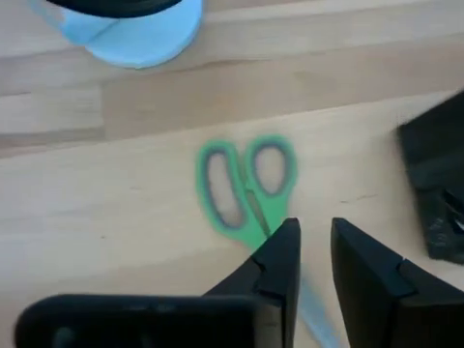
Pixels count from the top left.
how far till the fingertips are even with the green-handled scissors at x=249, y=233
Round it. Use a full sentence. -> Ignoring sideways offset, the green-handled scissors at x=249, y=233 is ahead of the fingertips along the gripper's pointing direction by 0.11 metres.
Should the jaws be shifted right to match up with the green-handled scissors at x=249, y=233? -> No.
